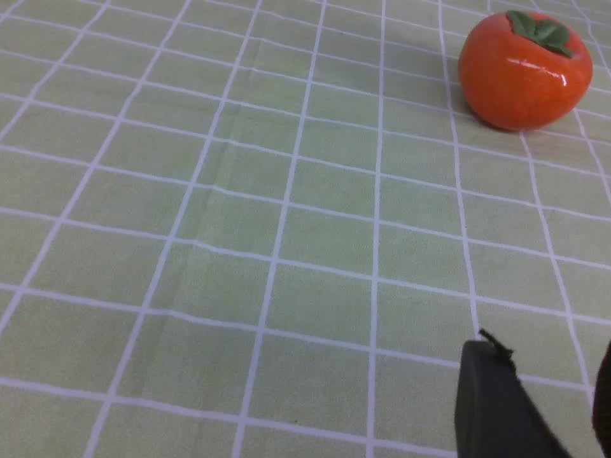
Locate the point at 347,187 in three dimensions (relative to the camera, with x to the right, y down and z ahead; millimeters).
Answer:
(21, -21, 291)

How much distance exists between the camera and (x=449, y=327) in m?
0.235

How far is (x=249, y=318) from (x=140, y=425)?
0.176 ft

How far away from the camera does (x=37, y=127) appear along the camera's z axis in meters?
0.286

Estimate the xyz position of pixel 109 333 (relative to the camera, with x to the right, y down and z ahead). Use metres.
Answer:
(-0.071, 0.038, 0.214)

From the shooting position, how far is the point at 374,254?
25.8 cm

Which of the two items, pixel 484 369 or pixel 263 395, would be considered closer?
pixel 484 369

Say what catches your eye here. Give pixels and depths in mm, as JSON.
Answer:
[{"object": "orange persimmon", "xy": [522, 69], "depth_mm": 321}]

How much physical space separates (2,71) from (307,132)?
16.2 cm

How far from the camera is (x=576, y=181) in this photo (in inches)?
13.14

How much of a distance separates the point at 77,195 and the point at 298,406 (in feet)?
0.454

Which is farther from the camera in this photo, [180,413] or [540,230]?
[540,230]

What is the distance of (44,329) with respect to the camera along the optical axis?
0.211 m

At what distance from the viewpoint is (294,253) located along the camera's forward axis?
24.9cm

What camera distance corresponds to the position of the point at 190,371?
20.5 centimetres

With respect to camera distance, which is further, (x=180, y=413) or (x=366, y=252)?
(x=366, y=252)

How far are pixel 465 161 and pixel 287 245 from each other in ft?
0.431

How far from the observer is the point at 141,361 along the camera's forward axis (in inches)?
8.15
